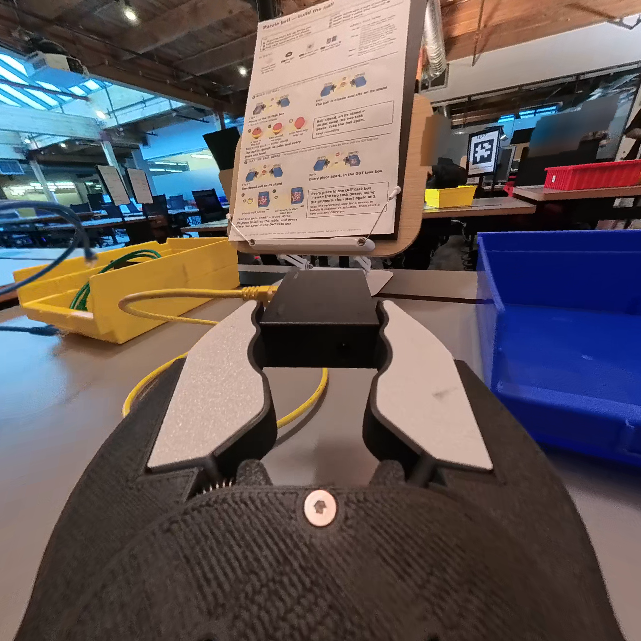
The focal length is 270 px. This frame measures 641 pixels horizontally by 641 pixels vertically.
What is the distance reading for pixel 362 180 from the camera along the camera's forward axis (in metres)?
0.405

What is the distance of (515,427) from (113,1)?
637.3 cm

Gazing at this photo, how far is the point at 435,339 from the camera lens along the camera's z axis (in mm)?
101

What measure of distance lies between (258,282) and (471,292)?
1.393 feet

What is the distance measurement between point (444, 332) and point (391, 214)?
181 millimetres

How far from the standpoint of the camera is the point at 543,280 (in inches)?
14.40

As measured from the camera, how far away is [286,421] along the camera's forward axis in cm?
22.2

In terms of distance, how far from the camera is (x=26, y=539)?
0.162 m

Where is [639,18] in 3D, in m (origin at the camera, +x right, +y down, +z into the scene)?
(5.251, -4.976, 4.427)

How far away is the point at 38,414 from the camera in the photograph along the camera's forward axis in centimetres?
26.6

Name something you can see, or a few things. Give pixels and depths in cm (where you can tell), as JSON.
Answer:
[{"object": "black switch", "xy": [321, 305], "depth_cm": 12.8}, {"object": "yellow bin", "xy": [148, 277], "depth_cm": 39.6}, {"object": "blue bin", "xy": [562, 333], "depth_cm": 31.4}, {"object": "wooden stand", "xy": [418, 167]}, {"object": "yellow ethernet cord", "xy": [194, 294]}, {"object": "green cord", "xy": [122, 258]}]

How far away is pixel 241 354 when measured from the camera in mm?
93

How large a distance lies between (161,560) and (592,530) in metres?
0.209

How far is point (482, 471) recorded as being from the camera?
0.060 metres

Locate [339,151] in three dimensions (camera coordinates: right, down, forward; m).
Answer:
(0.029, -0.264, 0.420)

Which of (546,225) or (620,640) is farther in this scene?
(546,225)

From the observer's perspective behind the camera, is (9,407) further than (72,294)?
No

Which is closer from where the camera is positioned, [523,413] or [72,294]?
[523,413]
